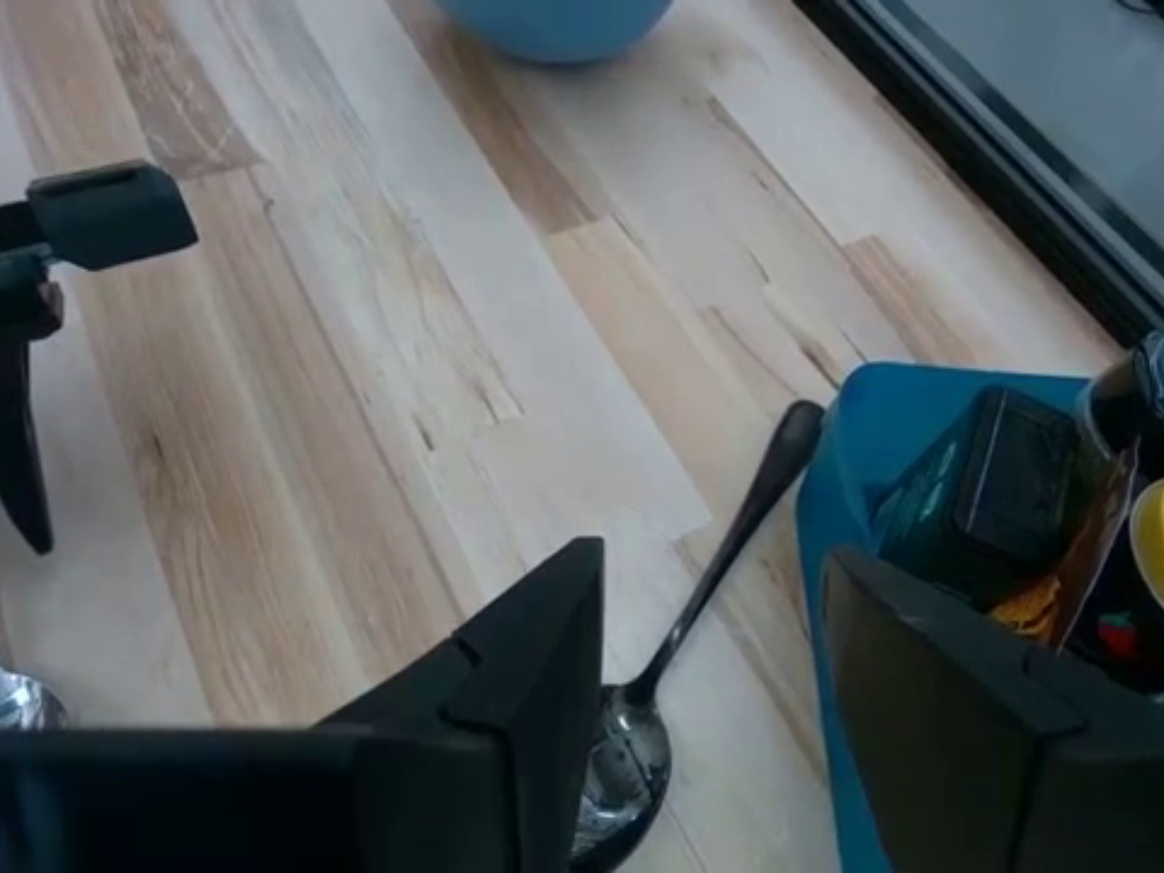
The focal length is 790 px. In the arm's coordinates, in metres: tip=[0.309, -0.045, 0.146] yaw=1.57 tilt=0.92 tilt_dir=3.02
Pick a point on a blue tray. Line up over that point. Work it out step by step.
Blue tray: at (881, 423)
Going straight down, the gripper lands at: (607, 758)
Offset right in the picture ≈ 0.090 m
Offset up in the picture ≈ 0.107 m
Picture right, in the arm's axes = (cos(yaw), sin(yaw)) = (cos(1.57), sin(1.57)) = (0.001, 1.000)
Picture up, in the arm's axes = (-sin(yaw), cos(yaw)) = (-1.000, 0.001)
Move = offset right · picture right + offset up · picture up = 0.090 · (0.001, 1.000) + 0.107 · (-1.000, 0.001) = (-0.107, 0.090) m
New position = tip + move = (0.309, -0.045) + (-0.107, 0.090) = (0.202, 0.045) m
Length of the move = √((-0.107)² + 0.090²) = 0.140 m
Lined up before the move (within 0.02 m)? 0.140 ≥ 0.02, so no
